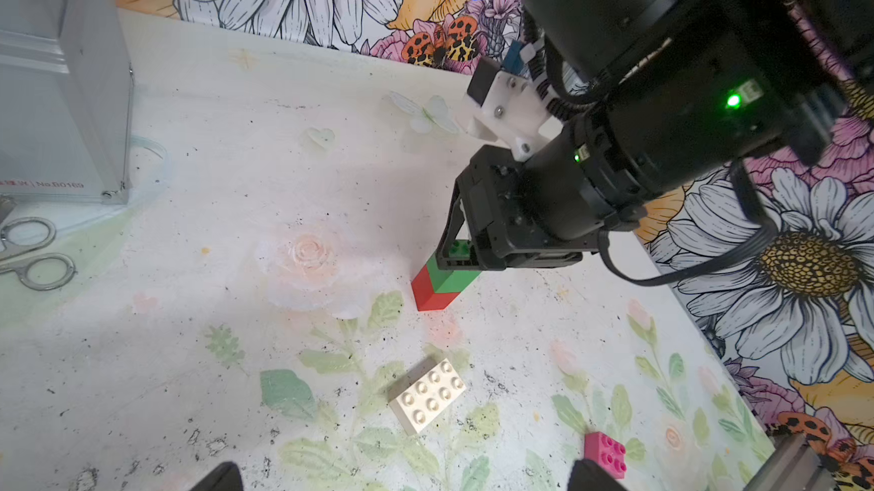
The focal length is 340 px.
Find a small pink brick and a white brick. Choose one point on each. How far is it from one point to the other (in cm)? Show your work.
Small pink brick: pixel (603, 450), depth ≈ 33.6 cm
White brick: pixel (439, 387), depth ≈ 29.7 cm
Gap in the image plane ≈ 18.1 cm
Depth gap = 33.6 - 29.7 = 3.9 cm
Distance = √(gap in the image plane² + depth gap²) = √(18.1² + 3.9²) = 18.5 cm
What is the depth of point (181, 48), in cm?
38.6
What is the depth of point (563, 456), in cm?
33.7
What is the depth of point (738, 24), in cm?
12.1
